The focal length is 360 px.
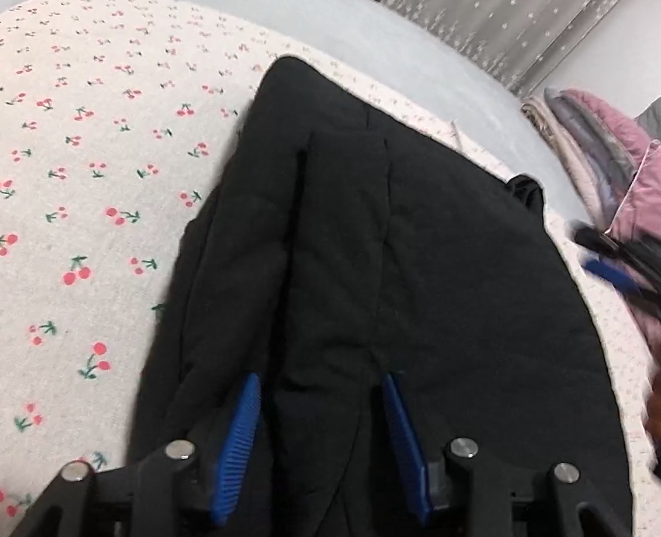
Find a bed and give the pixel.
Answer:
(11, 168)

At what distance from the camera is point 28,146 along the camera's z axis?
0.563 feet

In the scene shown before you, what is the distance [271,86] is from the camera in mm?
225

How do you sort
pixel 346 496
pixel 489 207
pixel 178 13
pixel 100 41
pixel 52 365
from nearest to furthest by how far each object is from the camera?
pixel 346 496, pixel 52 365, pixel 489 207, pixel 100 41, pixel 178 13

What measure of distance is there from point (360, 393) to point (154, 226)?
15.4 centimetres

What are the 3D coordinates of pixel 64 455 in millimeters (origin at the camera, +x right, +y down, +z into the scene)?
(-115, 79, 109)

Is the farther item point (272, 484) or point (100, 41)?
point (100, 41)

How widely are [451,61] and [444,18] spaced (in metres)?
1.396

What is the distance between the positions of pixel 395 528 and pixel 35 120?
0.320 m

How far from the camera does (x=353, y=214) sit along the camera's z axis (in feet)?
0.477

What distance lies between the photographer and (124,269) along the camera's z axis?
0.172 meters

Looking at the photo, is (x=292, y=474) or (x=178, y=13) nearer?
(x=292, y=474)

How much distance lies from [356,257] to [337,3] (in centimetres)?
89.7

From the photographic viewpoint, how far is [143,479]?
0.059 m

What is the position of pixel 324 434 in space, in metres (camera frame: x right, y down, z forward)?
(-0.002, 0.052, 0.105)

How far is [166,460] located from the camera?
0.067 meters

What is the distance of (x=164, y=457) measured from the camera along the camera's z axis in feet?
0.221

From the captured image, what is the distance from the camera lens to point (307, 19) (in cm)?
54.0
